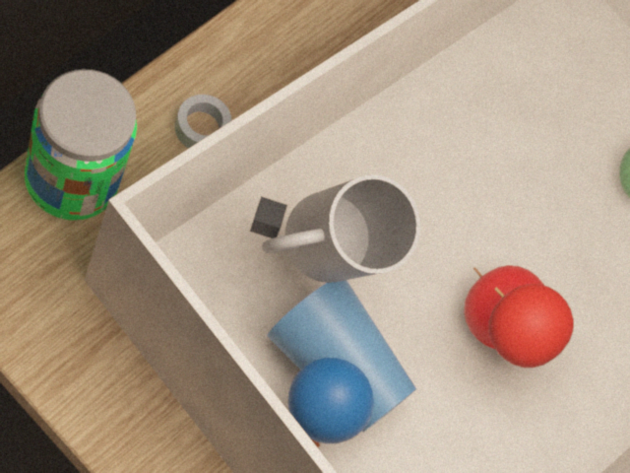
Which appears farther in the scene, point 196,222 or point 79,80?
point 196,222

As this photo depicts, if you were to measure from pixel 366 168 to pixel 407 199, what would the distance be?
21.3 centimetres

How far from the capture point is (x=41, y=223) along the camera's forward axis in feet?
4.10

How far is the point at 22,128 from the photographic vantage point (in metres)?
2.01

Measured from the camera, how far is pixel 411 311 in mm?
1301

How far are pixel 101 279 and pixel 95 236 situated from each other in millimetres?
66

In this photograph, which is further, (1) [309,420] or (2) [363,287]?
(2) [363,287]

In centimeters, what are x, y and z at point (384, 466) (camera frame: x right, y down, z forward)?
(5.7, 19.0, 124.2)

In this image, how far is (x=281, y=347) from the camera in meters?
1.22

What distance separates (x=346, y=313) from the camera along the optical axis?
1201 mm

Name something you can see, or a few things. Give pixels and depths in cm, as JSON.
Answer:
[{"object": "mug", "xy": [359, 229], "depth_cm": 121.5}, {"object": "block", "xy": [268, 218], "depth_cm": 114.6}]

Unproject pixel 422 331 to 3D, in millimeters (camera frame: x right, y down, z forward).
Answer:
(93, 82, 1296)

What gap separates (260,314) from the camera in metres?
1.26

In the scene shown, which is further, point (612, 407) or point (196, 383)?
point (612, 407)

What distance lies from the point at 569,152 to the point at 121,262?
0.47m

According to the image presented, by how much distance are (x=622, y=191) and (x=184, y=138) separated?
0.41 metres

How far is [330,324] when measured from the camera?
1.19 m

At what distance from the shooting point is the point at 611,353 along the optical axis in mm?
1334
